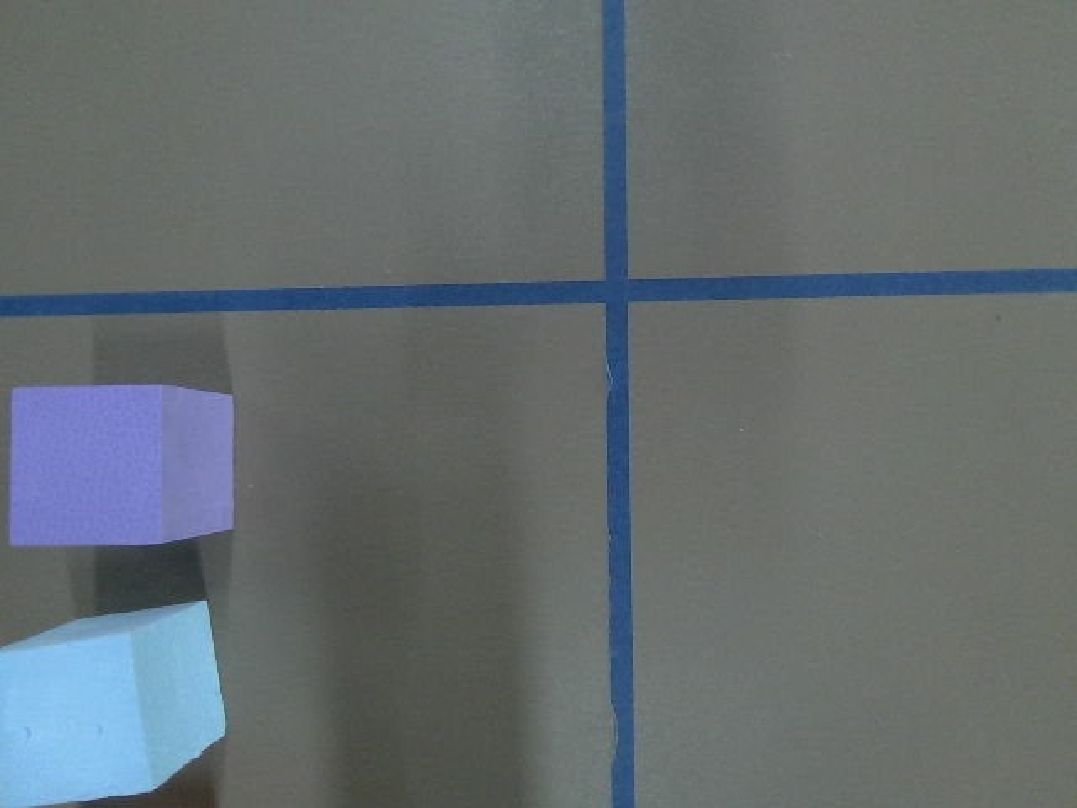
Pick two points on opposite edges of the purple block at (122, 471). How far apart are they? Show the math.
Actual span ~ 6.0 cm
Edge pixels: (122, 386), (122, 544)
Span in pixels = 544 - 386 = 158 px
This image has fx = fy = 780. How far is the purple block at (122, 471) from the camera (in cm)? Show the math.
Distance = focal length * actual span / span in pixels = 780 * 6.0 / 158 = 29.6 cm
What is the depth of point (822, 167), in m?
0.343
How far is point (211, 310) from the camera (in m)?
0.356
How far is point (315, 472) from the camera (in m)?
0.350
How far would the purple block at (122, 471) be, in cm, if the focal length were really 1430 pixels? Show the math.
Distance = focal length * actual span / span in pixels = 1430 * 6.0 / 158 = 54.3 cm
